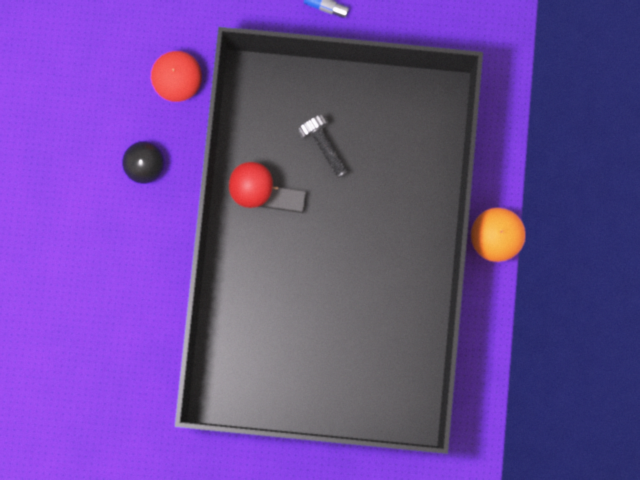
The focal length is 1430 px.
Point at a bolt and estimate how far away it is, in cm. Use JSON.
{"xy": [323, 142], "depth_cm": 222.0}
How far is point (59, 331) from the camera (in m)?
2.22
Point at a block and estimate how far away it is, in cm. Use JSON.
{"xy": [286, 200], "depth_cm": 222.0}
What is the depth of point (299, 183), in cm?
224.4
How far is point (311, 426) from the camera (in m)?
2.20
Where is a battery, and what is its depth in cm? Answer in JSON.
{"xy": [329, 7], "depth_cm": 225.7}
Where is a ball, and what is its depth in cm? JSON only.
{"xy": [143, 162], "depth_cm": 218.4}
